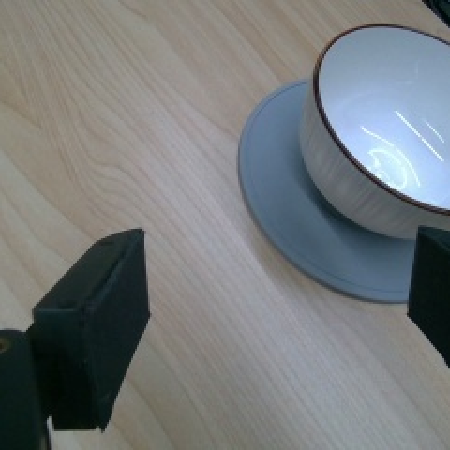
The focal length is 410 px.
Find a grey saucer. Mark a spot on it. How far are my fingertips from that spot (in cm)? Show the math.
Where the fingertips would meet: pixel (277, 248), depth ≈ 11.2 cm
Grey saucer: pixel (360, 261), depth ≈ 22.3 cm
Forward = object depth - fingertip depth = 22.3 - 11.2 = 11.1 cm
Right of the fingertips ≈ 5.5 cm
Down from the fingertips ≈ 1.4 cm
Distance = sqrt(forward^2 + right^2 + down^2) = sqrt(11.1^2 + 5.5^2 + 1.4^2) = 12.5 cm
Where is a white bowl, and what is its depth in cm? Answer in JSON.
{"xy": [422, 104], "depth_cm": 21.4}
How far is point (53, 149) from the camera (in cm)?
21.6
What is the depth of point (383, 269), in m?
0.224
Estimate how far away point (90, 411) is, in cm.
6.8
